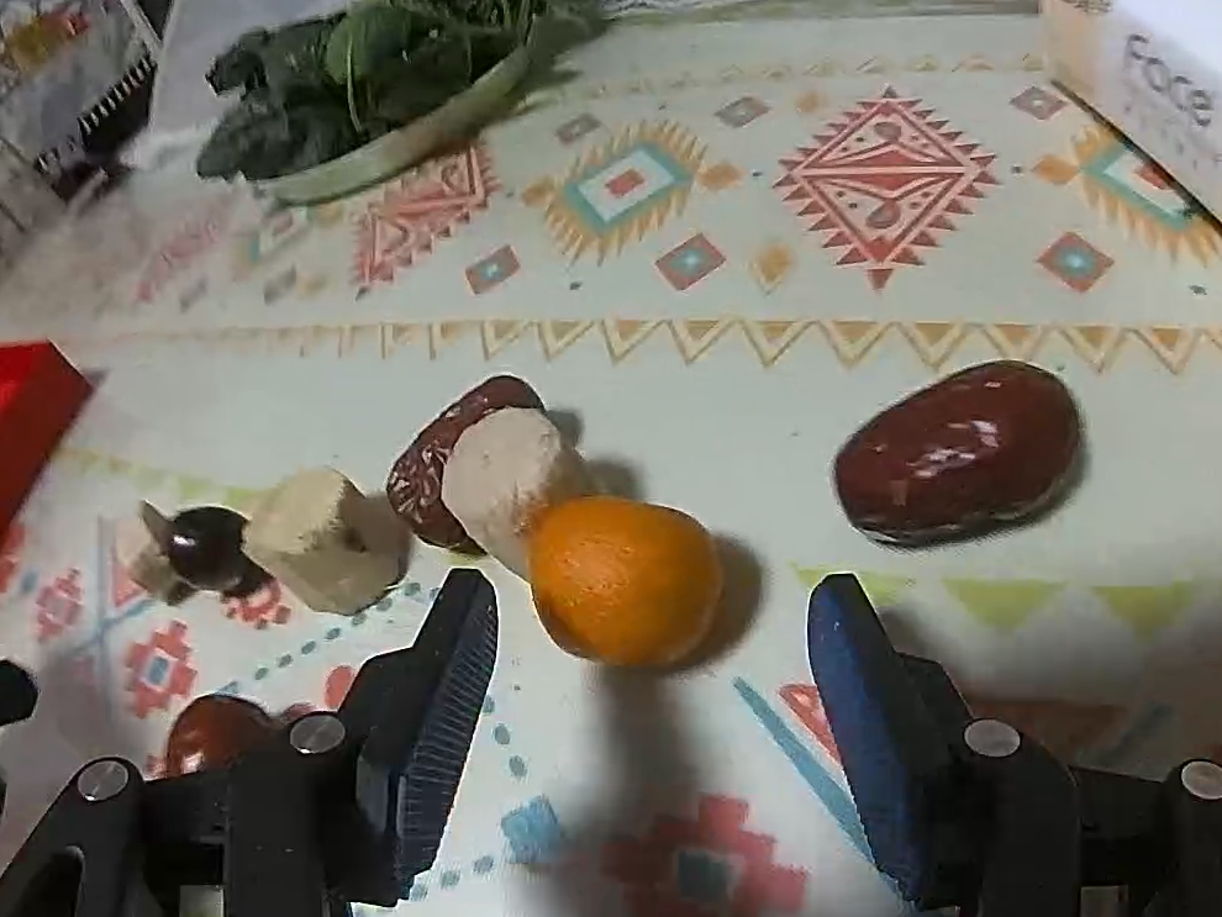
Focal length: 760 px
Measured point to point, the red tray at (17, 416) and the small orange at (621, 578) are 31.6 cm apart.
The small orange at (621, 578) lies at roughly 12.7 cm from the camera.
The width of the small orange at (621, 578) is 3.5 cm.
